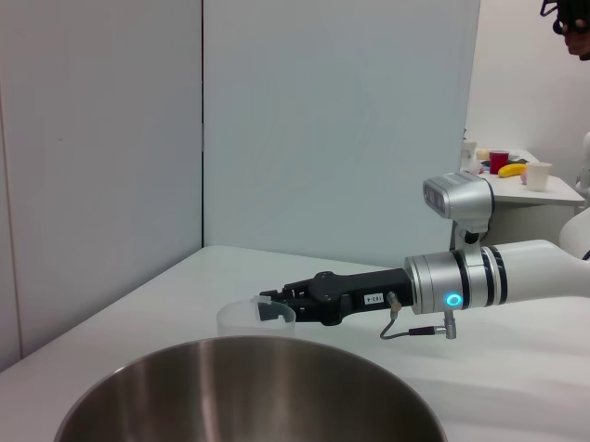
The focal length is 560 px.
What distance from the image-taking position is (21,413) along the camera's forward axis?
1.575ft

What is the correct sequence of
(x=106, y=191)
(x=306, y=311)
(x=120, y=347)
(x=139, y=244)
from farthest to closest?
(x=139, y=244) → (x=106, y=191) → (x=120, y=347) → (x=306, y=311)

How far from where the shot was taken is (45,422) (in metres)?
0.47

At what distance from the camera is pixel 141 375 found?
0.39 meters

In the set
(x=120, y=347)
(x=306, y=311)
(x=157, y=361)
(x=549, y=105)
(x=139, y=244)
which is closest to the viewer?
(x=157, y=361)

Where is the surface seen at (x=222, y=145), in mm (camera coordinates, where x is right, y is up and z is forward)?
(-117, 122, 909)

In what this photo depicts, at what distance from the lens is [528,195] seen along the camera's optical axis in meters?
1.70

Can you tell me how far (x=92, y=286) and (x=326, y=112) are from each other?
16.49 inches

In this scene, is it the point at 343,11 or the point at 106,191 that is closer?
the point at 106,191

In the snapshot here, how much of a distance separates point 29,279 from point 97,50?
0.864 feet

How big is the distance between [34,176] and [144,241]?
0.23 meters

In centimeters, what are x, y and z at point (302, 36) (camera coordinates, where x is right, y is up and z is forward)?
(1.1, 27.2, 83.9)

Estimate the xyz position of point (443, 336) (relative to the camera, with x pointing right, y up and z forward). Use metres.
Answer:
(0.171, -0.134, 0.657)

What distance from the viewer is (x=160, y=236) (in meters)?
0.82

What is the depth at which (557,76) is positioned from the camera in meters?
2.46

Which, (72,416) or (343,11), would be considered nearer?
(72,416)

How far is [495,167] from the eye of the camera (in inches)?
81.65

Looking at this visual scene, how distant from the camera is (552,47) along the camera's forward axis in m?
2.44

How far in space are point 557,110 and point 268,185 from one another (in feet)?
6.65

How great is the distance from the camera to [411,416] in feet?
1.15

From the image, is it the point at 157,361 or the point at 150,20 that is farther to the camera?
the point at 150,20

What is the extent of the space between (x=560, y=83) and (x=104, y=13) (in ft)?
7.54

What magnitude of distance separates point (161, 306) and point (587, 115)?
2.34 m
